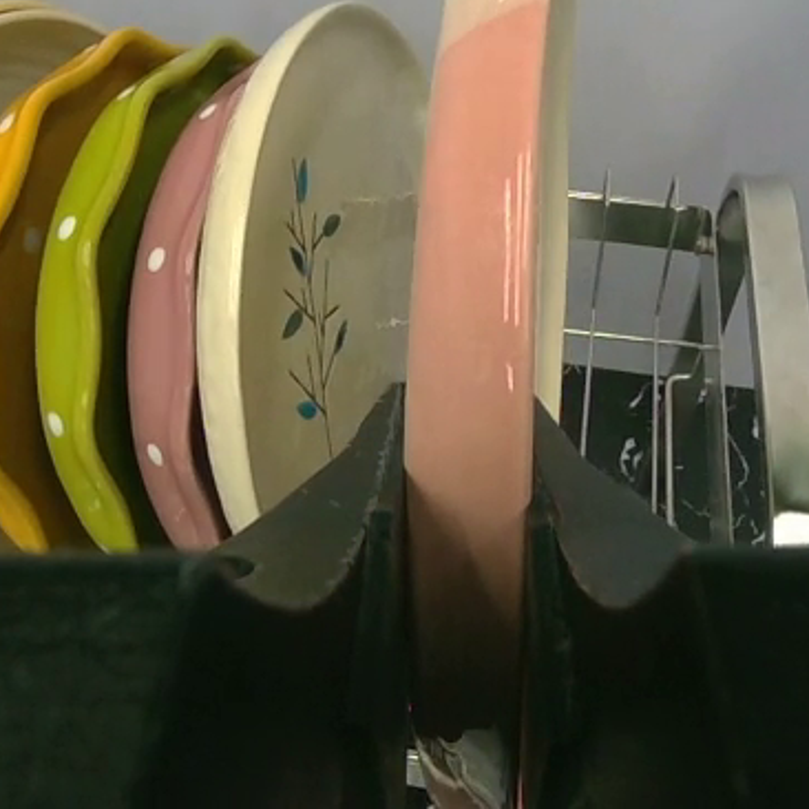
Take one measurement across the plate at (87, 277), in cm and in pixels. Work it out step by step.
True size ~ 13.1 cm
Edge pixels: (79, 519), (165, 68)
Size in the image = sqrt((165 - 79)**2 + (519 - 68)**2) = 459 px
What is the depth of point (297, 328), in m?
0.245
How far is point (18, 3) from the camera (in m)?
0.283
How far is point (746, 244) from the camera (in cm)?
32.8
